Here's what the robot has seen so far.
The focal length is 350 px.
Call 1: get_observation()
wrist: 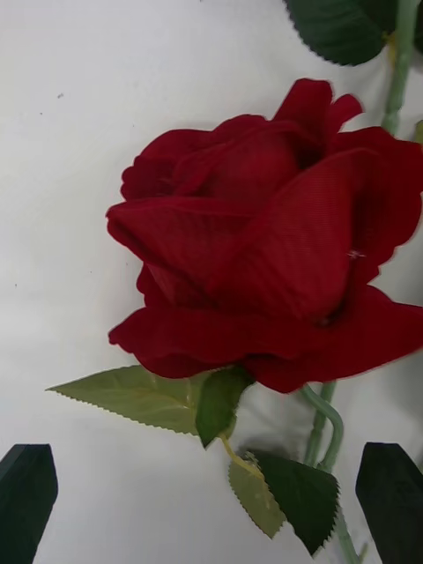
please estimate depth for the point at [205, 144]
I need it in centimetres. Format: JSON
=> {"estimate_cm": 11.9}
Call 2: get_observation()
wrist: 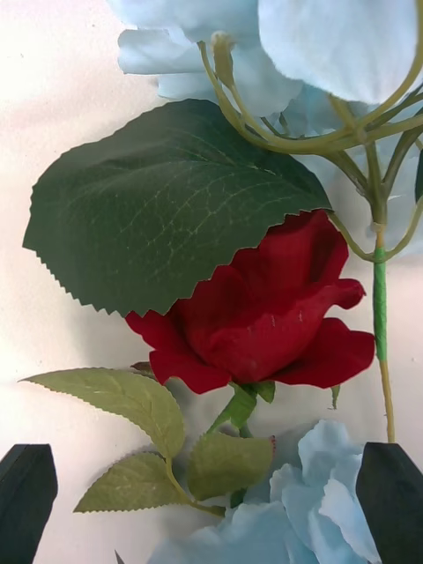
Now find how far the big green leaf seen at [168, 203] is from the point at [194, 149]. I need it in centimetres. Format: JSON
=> {"estimate_cm": 2.5}
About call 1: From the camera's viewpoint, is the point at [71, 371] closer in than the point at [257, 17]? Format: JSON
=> {"estimate": false}
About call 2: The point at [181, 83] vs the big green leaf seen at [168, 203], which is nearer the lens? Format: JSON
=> {"estimate": "big green leaf seen at [168, 203]"}
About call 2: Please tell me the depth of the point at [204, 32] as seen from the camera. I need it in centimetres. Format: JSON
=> {"estimate_cm": 7.5}
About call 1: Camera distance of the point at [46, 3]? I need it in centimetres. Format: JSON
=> {"estimate_cm": 11.5}
